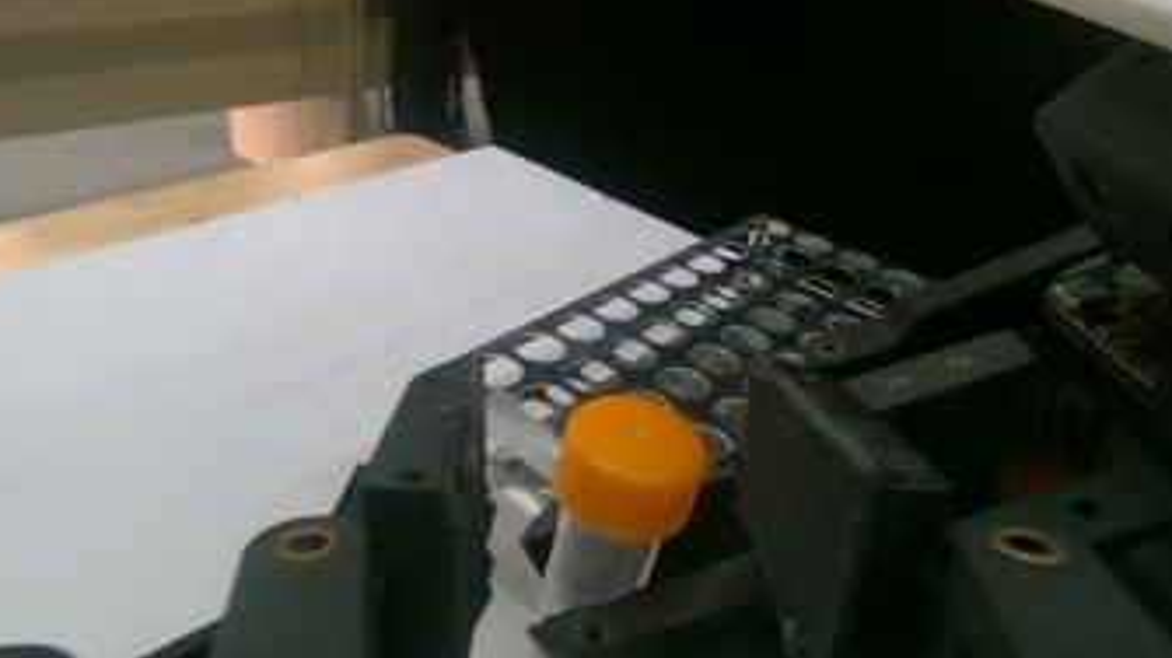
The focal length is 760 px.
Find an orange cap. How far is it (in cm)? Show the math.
Pixel: (634, 453)
Opposite edges: (560, 450), (698, 487)
Span in the image = sqrt((698 - 560)**2 + (487 - 450)**2) = 143 px
Real span ~ 2.0 cm
Distance from the camera = focal length * real span / span in the image = 760 * 2.0 / 143 = 10.6 cm
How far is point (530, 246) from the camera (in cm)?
50.3
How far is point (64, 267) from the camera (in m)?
0.408
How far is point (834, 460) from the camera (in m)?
0.080
